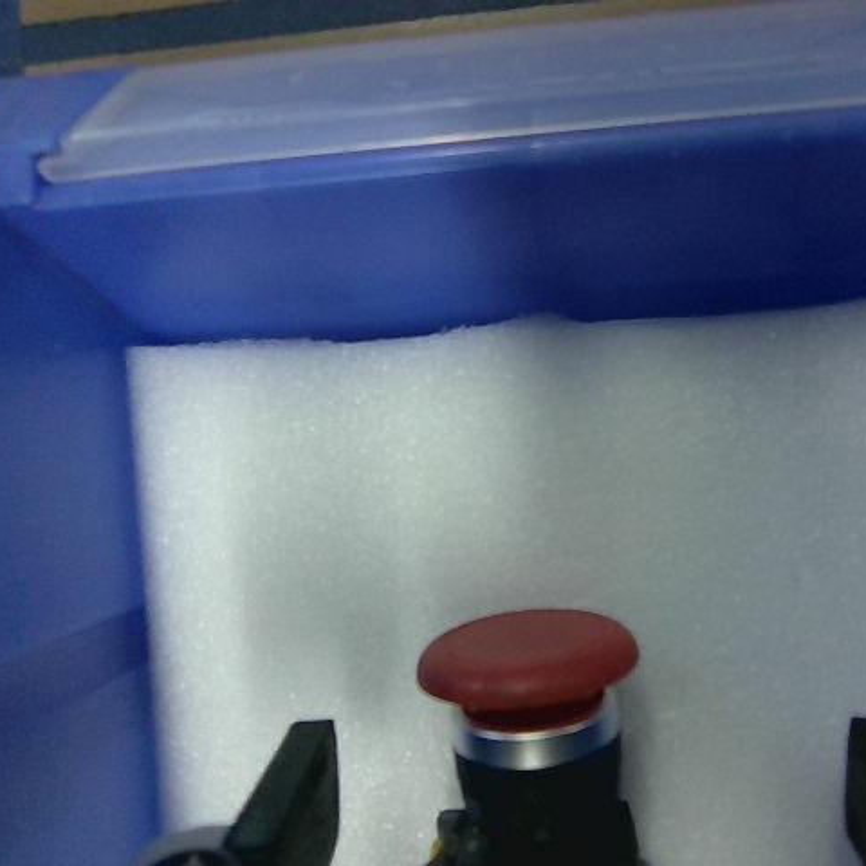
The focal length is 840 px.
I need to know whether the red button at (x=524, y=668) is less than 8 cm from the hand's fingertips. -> yes
